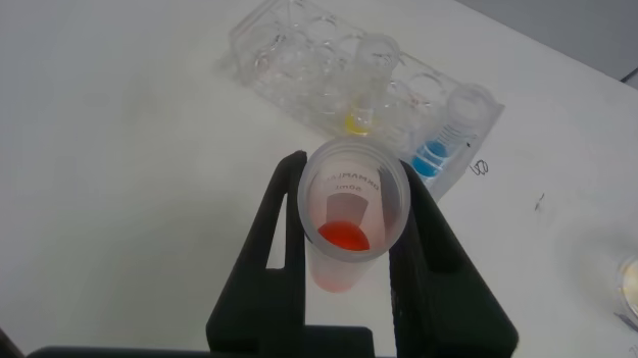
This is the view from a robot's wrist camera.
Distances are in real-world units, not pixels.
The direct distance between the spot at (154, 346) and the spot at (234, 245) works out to 10.2 centimetres.
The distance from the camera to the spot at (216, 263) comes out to 29.4 centimetres.
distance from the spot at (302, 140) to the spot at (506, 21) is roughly 29.1 centimetres
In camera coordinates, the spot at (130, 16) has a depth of 40.3 centimetres.
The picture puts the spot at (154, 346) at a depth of 26.8 centimetres.
